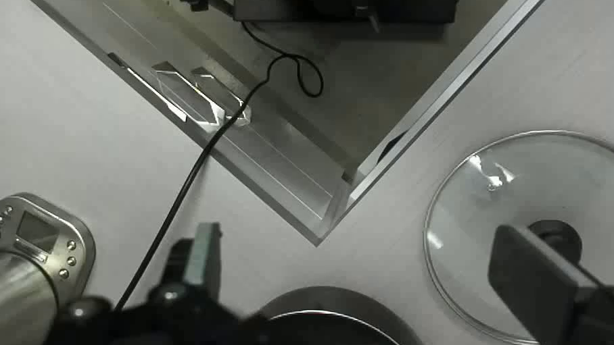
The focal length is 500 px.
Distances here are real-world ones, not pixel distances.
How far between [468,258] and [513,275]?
476mm

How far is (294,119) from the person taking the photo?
1.676 meters

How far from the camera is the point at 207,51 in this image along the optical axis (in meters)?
1.681

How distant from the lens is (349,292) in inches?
24.16

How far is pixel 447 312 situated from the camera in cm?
62.4

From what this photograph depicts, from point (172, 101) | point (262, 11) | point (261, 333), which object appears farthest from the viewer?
point (262, 11)

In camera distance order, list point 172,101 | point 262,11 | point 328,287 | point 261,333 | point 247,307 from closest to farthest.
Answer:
point 261,333
point 328,287
point 247,307
point 172,101
point 262,11

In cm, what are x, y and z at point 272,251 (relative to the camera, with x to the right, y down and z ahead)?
(-4.7, 10.7, 66.4)

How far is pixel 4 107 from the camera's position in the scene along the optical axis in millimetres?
713

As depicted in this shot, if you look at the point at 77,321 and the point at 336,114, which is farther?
the point at 336,114

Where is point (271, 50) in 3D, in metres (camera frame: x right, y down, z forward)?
(-0.120, -0.405, 1.658)

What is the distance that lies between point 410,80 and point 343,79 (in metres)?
0.208

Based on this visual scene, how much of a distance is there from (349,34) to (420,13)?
240 millimetres

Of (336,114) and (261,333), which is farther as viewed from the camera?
(336,114)

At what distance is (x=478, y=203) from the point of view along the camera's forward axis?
1.944 feet

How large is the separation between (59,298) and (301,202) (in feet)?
1.323

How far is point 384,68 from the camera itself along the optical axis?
5.271 feet

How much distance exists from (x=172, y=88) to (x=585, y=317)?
2.739ft

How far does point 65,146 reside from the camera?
0.706m

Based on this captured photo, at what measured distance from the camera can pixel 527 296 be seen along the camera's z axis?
0.480 feet

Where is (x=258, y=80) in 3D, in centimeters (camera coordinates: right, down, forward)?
(-16.5, -31.4, 168.0)

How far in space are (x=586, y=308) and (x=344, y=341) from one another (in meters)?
0.440

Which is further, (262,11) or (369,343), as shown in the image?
(262,11)
